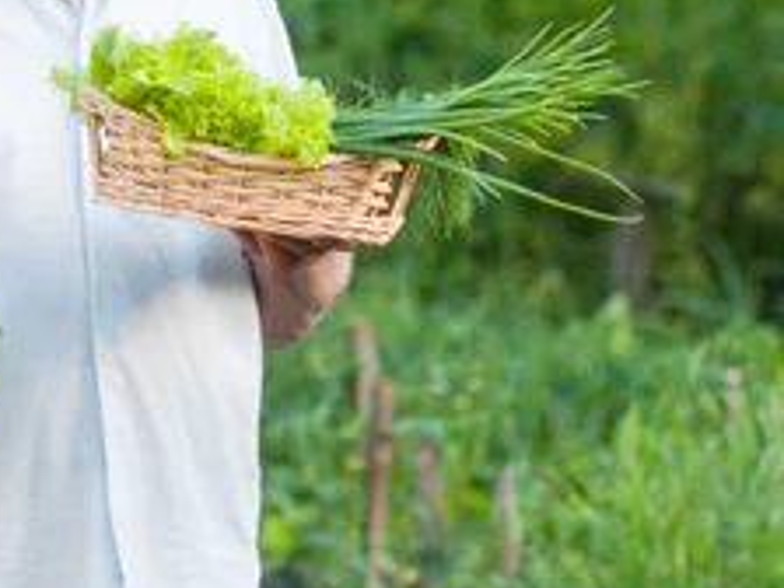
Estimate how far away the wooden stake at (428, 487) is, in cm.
565.6
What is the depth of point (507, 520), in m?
5.246
